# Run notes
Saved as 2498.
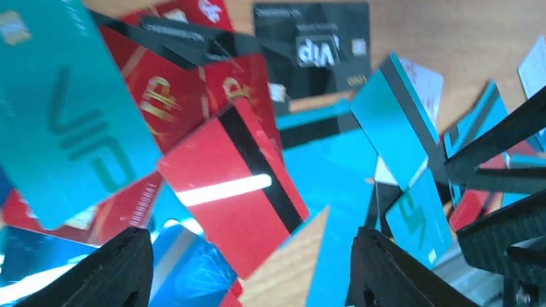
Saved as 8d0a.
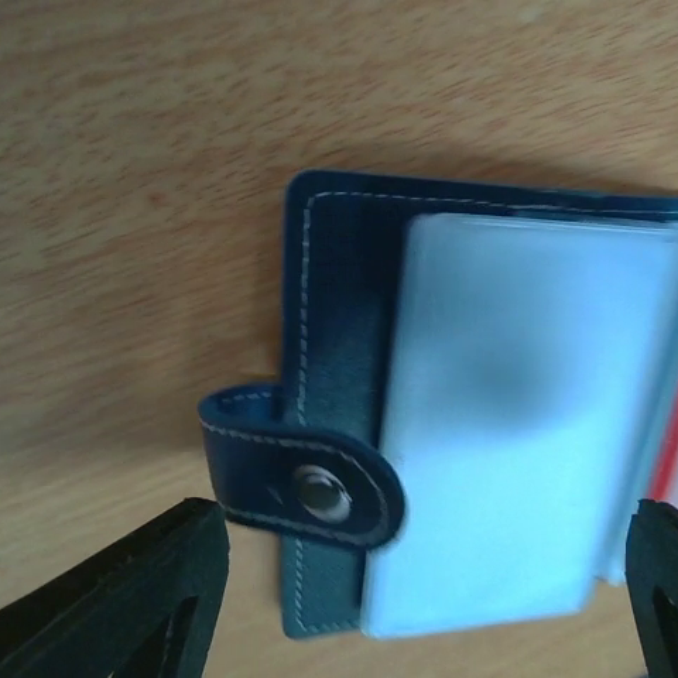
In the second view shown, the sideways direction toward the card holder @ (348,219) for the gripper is left.
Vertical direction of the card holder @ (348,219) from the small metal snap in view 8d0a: up
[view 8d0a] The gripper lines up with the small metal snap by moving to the left.
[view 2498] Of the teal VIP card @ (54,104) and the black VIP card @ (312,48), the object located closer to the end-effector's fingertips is the teal VIP card.
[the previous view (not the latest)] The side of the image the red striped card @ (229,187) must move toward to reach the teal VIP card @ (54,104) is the left.
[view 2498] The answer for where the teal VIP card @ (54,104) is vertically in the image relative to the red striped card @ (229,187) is up.
